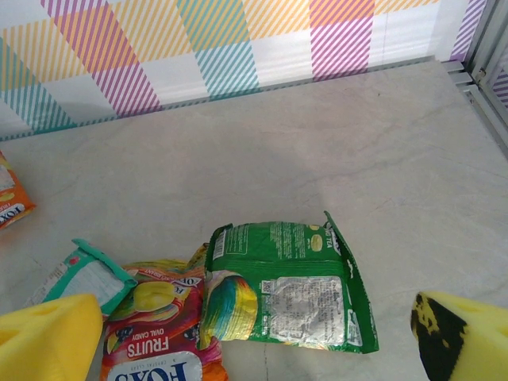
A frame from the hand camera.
**Question:** If the gripper moved sideways into the teal packet located at (87, 271), which side of the gripper, left or right, would lead into the contact, as the camera sees it?
**Answer:** left

**Question:** In a frame centered on the green packet located at (284, 283) with image x pointing right, is the x coordinate of the teal packet located at (87, 271) positive or negative?
**Answer:** negative

